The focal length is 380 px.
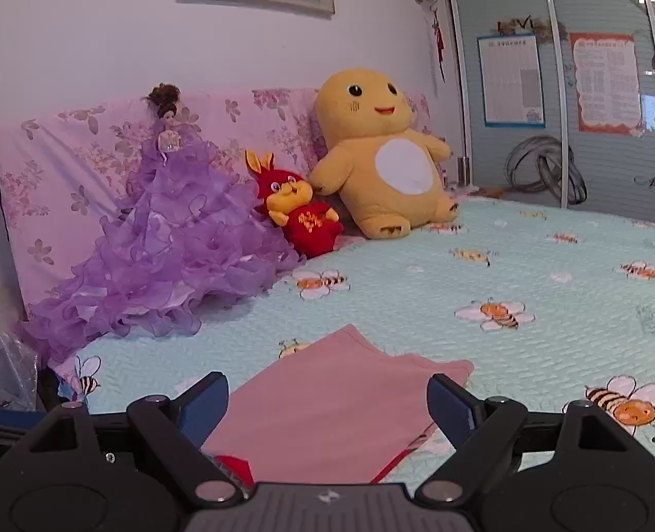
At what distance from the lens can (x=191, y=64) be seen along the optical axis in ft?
3.579

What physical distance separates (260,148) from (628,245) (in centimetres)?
118.7

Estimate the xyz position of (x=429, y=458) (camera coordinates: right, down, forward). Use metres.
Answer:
(0.109, 0.206, 0.367)

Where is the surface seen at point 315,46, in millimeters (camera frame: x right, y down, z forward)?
(-53, -924, 1436)

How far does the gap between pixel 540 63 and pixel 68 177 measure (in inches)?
97.60

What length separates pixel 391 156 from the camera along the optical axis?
121.2 cm

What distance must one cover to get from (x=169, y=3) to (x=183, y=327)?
41.85 inches

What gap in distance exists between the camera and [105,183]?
0.861 meters

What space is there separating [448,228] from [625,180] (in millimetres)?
1516

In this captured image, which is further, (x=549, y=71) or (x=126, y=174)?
(x=549, y=71)

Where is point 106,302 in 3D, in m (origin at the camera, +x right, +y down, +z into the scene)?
(-0.453, 0.070, 0.694)

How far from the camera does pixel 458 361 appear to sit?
51.3 cm

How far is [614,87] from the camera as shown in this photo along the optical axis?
5.274ft

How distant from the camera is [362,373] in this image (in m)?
0.510

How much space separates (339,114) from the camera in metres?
1.181

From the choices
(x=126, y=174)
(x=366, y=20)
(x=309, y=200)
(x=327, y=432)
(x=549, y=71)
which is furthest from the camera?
(x=549, y=71)

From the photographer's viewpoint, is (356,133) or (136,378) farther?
(356,133)

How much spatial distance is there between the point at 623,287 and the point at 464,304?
0.396m

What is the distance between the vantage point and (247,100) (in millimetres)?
1128

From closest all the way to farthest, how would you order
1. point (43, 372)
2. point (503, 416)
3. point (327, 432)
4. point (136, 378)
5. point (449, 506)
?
point (449, 506)
point (503, 416)
point (327, 432)
point (136, 378)
point (43, 372)

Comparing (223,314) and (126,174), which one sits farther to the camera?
(126,174)

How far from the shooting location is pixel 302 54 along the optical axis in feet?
4.583

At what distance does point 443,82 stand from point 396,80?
53.5 centimetres
